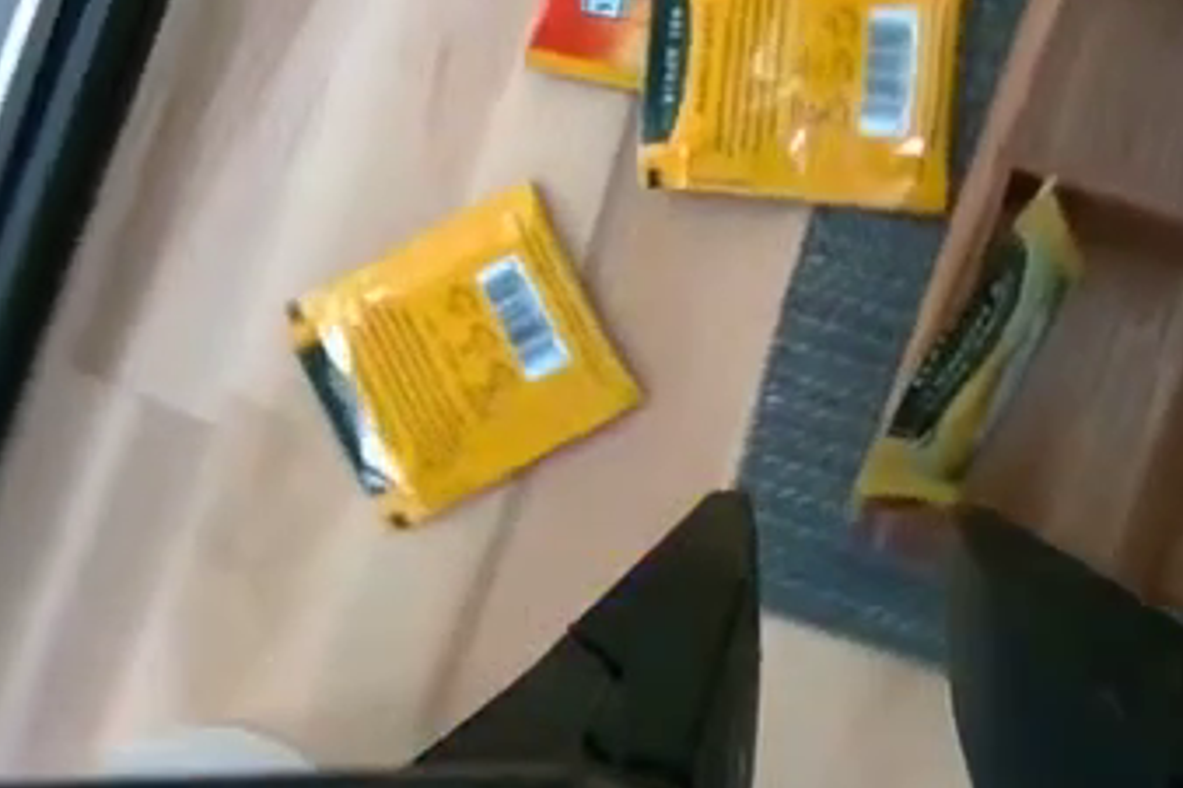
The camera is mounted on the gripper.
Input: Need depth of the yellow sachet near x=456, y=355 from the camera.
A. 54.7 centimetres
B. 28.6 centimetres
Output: B
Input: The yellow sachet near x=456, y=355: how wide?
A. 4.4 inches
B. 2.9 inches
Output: B
